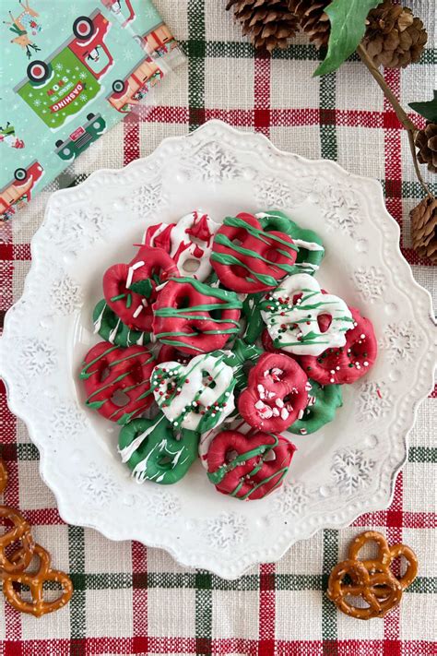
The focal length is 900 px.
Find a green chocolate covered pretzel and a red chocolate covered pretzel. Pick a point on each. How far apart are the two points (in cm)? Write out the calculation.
Green chocolate covered pretzel: at (157, 450), depth ≈ 52.3 cm
Red chocolate covered pretzel: at (248, 463), depth ≈ 52.0 cm
Offset across the image ≈ 5.3 cm
Depth offset = 52.3 - 52.0 = 0.3 cm
Total distance = √(offset across the image² + depth offset²) = √(5.3² + 0.3²) = 5.3 cm
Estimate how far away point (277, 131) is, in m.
0.555
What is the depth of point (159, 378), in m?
0.507
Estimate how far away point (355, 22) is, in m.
0.476
